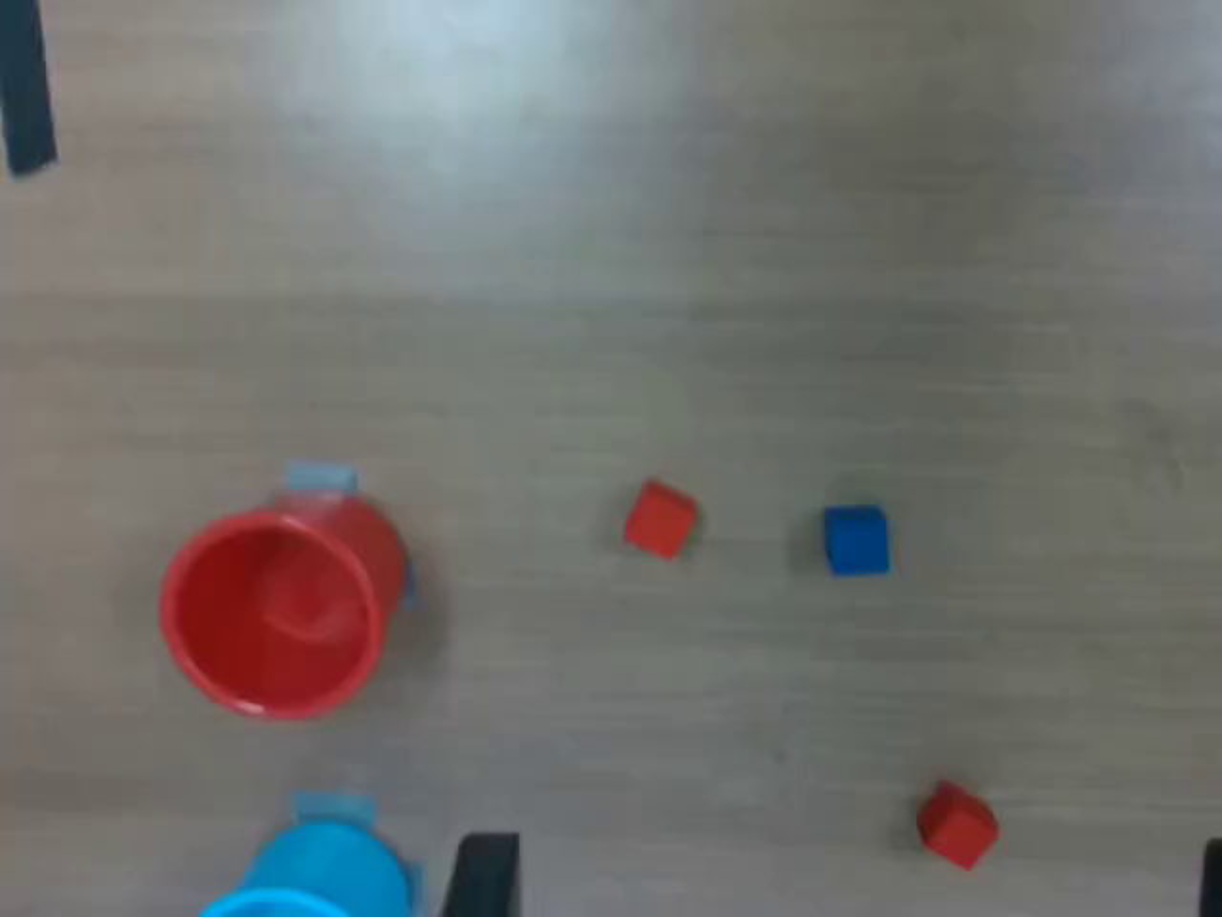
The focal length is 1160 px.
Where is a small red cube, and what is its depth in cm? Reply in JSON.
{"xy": [957, 822], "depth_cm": 55.0}
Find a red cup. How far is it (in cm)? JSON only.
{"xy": [281, 593], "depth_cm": 56.6}
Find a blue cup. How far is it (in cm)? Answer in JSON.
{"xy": [325, 868], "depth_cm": 55.7}
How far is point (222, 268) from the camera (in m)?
0.53
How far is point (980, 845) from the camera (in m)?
0.55
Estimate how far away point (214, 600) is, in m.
0.53
